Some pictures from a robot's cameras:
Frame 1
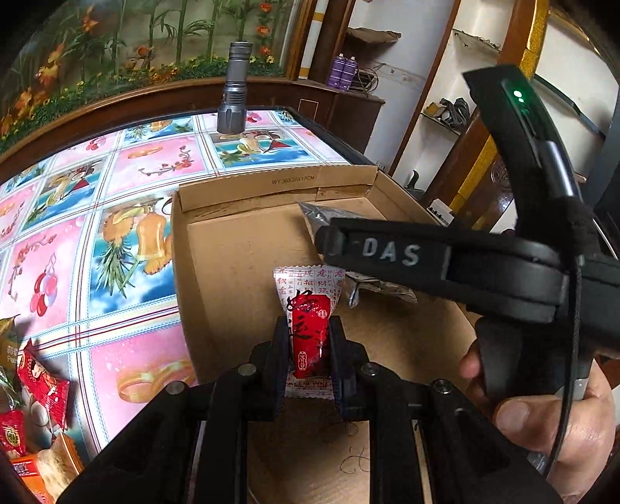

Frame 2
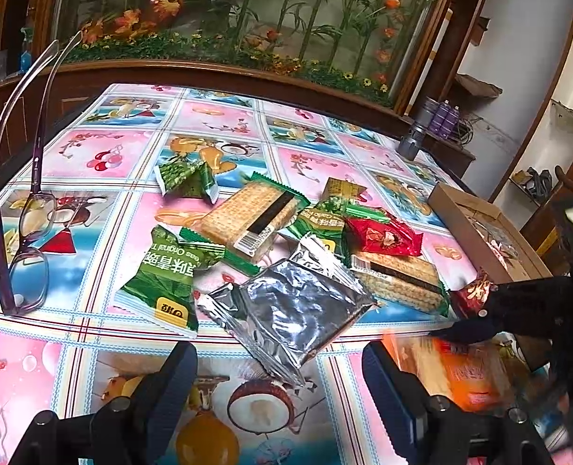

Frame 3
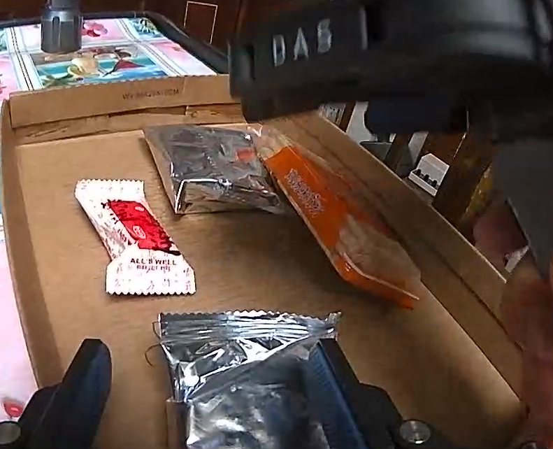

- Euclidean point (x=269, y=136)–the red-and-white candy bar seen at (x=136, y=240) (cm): 10.8
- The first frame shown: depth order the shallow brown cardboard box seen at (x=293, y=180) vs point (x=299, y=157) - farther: point (x=299, y=157)
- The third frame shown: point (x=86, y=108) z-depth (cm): 25.7
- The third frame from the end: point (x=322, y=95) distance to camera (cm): 105.6
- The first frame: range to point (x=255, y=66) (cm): 87.2
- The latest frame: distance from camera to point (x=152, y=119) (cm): 29.0
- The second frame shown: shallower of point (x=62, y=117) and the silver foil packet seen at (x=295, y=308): silver foil packet seen at (x=295, y=308)
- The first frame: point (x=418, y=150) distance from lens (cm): 107.2
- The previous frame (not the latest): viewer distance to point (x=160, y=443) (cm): 6.1
